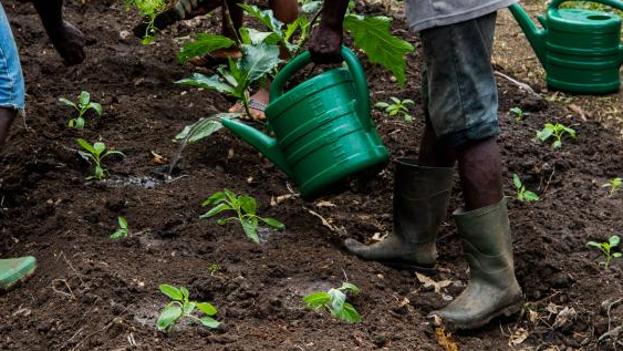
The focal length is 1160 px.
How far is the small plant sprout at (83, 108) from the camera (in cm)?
476.2
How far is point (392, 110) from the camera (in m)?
4.875
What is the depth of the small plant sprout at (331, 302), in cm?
309.4
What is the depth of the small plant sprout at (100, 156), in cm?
441.8
